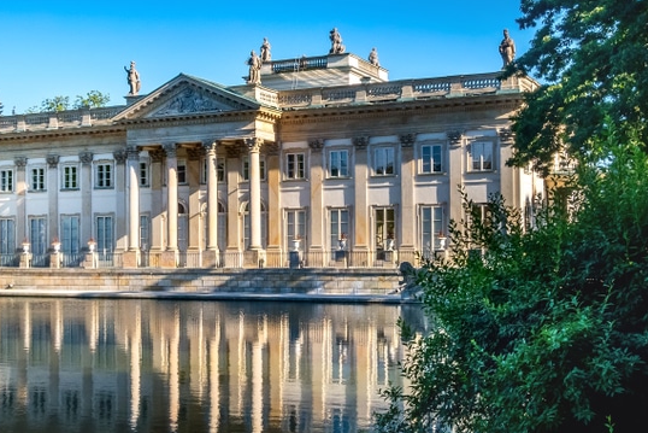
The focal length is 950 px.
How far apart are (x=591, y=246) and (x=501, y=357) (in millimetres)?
1459

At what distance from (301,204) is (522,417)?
43.8 meters

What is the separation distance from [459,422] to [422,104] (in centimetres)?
3885

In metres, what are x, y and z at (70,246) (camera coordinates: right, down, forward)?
(-15.56, 1.85, 57.85)

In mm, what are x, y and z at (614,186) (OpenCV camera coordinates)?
(2862, -294, 9565)

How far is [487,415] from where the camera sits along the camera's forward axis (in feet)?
30.8

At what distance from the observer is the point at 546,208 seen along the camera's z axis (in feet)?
33.7

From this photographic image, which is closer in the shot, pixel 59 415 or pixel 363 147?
pixel 59 415

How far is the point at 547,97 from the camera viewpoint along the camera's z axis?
2779 cm

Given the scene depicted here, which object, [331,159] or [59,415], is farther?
[331,159]

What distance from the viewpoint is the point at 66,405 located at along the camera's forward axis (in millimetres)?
15493

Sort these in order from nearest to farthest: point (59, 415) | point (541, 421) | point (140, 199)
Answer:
1. point (541, 421)
2. point (59, 415)
3. point (140, 199)

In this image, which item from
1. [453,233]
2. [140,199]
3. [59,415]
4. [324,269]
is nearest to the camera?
[453,233]

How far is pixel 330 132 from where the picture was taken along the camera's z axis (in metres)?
51.1

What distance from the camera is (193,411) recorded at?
14849 mm

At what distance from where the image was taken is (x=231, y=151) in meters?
53.3

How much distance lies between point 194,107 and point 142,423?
128ft

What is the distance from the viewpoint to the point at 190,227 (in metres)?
54.3

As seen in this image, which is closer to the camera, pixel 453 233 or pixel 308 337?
pixel 453 233

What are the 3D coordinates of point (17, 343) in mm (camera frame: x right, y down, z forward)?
(-8226, 3393, 25168)

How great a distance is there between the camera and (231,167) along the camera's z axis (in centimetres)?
5349

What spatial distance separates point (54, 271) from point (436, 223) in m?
20.5

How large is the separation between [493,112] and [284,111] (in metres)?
11.3
